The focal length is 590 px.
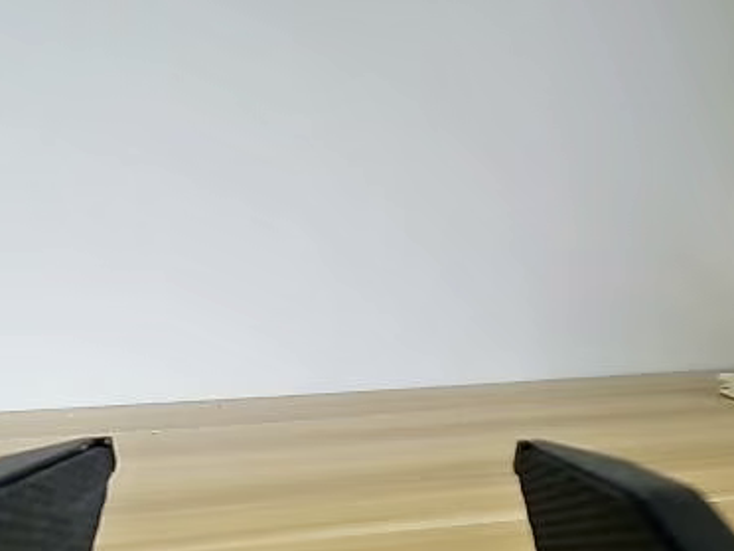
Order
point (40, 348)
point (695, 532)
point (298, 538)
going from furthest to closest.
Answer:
point (40, 348) → point (298, 538) → point (695, 532)

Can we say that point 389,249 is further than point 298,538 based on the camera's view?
Yes

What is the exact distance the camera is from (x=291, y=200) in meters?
0.62

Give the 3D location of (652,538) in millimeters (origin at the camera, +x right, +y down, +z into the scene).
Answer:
(30, 28, 63)

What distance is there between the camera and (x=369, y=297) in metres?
0.65

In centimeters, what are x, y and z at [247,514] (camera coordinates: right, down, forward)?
(-6.8, 13.6, 32.1)

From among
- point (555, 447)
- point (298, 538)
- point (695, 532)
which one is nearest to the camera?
point (695, 532)

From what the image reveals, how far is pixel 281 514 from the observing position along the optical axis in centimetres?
32.3

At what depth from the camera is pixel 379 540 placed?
11.60 inches

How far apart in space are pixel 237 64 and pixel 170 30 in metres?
0.07

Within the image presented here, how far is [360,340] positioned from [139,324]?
0.759 ft

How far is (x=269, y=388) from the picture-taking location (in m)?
0.62

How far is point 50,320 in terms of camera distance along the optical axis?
1.806ft

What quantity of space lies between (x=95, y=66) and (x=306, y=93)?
194mm

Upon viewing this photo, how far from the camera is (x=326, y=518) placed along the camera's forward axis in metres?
0.32

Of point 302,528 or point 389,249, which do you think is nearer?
point 302,528

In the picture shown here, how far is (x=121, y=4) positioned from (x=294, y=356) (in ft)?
1.17

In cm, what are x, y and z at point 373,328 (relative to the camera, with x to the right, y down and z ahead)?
(0.7, 5.8, 65.1)

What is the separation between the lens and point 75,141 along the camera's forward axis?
55.4 cm

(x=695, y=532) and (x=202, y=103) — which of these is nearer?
(x=695, y=532)

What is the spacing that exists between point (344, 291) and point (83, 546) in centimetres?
56.0

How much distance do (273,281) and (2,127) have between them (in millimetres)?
279

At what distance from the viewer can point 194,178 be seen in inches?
23.16
